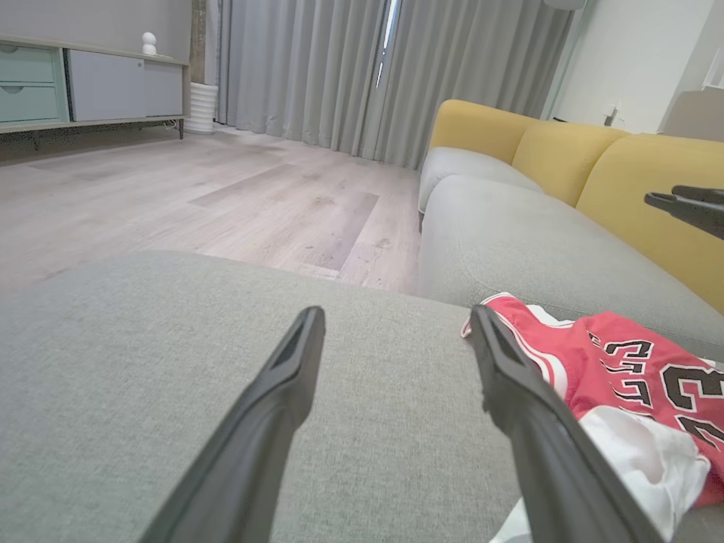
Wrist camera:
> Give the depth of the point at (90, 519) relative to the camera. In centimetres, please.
16.2 cm.
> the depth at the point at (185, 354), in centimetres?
26.9 cm.
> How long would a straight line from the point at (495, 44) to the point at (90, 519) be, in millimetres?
3754 mm.
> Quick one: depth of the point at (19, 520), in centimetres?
15.8 cm.
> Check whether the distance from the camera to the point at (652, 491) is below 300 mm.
Yes.
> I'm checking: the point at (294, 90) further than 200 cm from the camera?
Yes.
